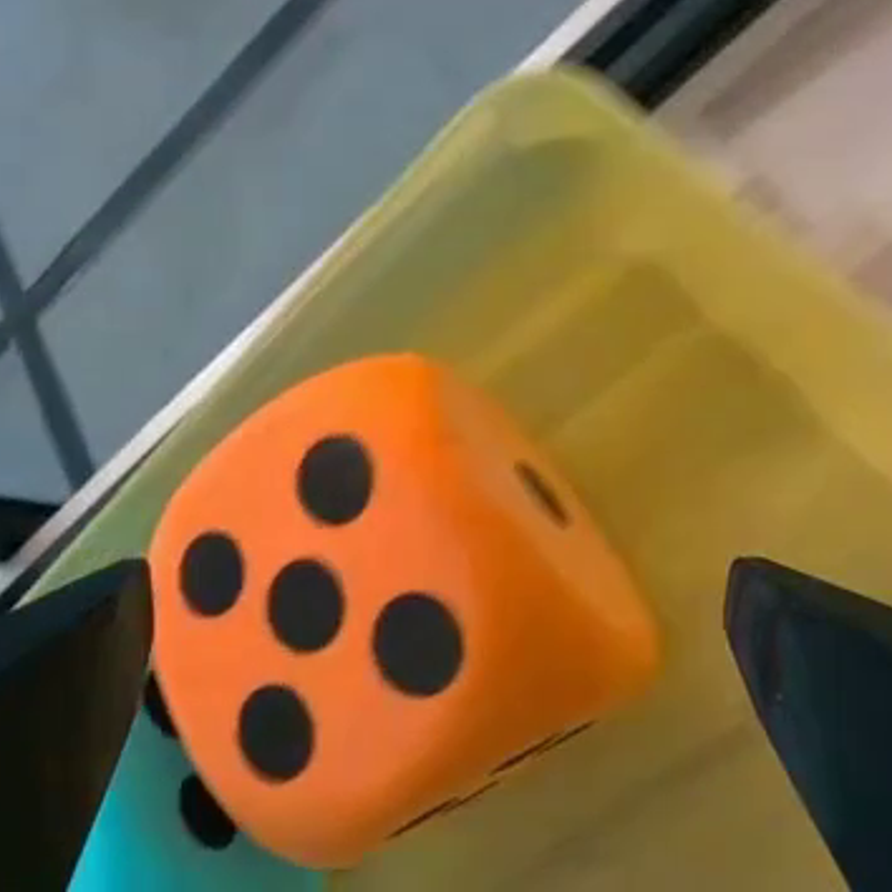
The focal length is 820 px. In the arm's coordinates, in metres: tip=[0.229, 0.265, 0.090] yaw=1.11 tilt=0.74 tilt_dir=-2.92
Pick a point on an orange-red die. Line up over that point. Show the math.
Orange-red die: at (364, 613)
Spot straight below the gripper: (504, 591)
Gap right in the image ≈ -0.024 m
Gap up in the image ≈ -0.003 m
Image right, in the arm's axes = (cos(yaw), sin(yaw)) = (cos(1.11), sin(1.11)) = (0.445, 0.896)
Image up, in the arm's axes = (-sin(yaw), cos(yaw)) = (-0.896, 0.445)
Move = gap right × image right + gap up × image up = -0.024 × (0.445, 0.896) + (-0.003) × (-0.896, 0.445) = (-0.008, -0.023) m
New position = tip + move = (0.229, 0.265) + (-0.008, -0.023) = (0.221, 0.242) m
Distance to move = √((-0.008)² + (-0.023)²) = 0.024 m
Lined up already (within 0.02 m)? 0.024 ≥ 0.02, so no
